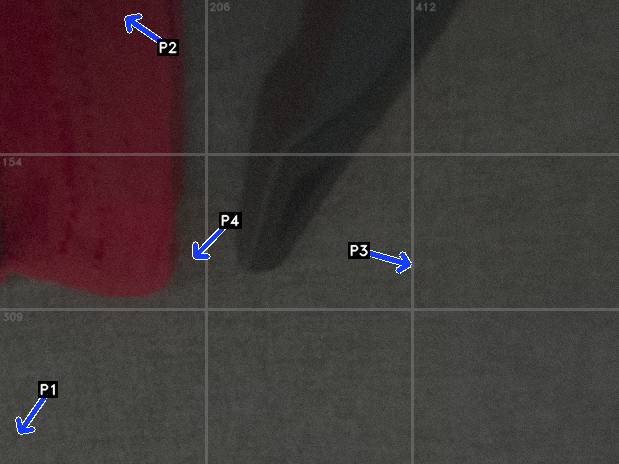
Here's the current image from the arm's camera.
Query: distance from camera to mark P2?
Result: Close to 9.0cm.
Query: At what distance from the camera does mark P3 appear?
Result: About 10.7cm.
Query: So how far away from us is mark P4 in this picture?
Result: 10.8cm from the camera.
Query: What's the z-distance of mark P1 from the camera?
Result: I'd say 11.2cm.
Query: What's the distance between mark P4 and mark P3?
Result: Around 3.2cm, point to point.
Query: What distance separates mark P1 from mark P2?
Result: 7.6cm
